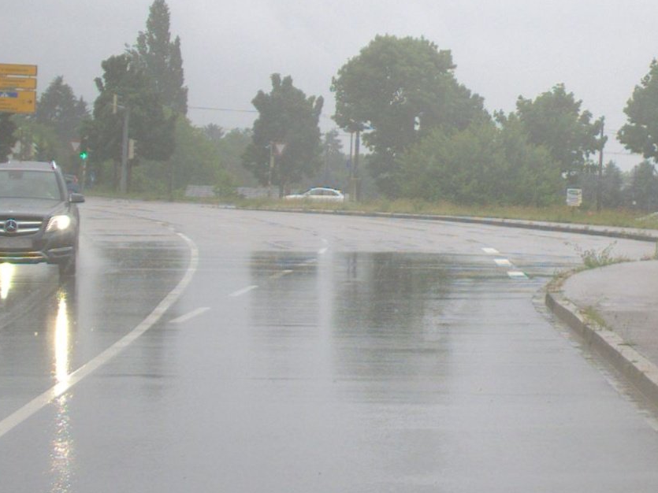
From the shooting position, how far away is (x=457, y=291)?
39.3 metres

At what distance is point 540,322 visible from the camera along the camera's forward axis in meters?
39.1

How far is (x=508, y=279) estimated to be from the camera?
39409 millimetres

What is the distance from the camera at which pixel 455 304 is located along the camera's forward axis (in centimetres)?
3936

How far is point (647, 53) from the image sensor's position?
3915 cm

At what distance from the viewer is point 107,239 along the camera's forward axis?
130 ft

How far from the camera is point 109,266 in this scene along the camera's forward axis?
41696 millimetres
